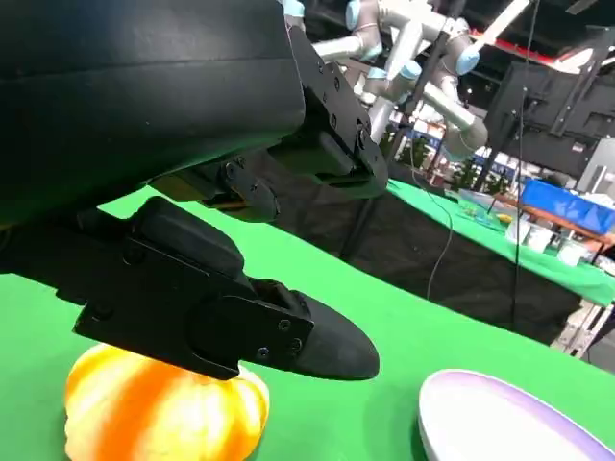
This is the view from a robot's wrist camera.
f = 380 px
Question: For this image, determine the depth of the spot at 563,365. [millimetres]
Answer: 532

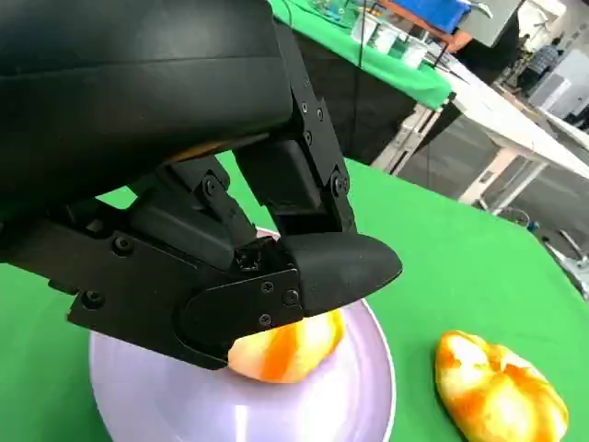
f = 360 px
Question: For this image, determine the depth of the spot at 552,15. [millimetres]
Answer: 4194

